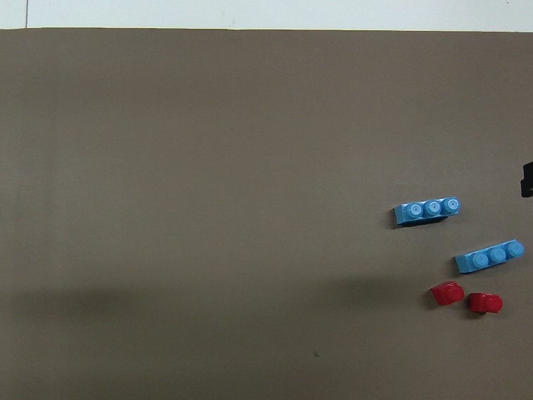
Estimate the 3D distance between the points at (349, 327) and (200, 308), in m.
0.262
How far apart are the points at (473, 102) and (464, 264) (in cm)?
30.1
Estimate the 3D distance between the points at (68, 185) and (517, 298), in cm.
82.0
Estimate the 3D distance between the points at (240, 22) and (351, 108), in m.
0.263
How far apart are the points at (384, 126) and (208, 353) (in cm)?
51.9
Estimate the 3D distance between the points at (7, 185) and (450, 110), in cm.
81.7
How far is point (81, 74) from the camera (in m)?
0.890
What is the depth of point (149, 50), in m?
0.892
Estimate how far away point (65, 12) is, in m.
0.907
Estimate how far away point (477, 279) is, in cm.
84.8
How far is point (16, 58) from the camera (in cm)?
88.9
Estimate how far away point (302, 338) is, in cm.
83.9
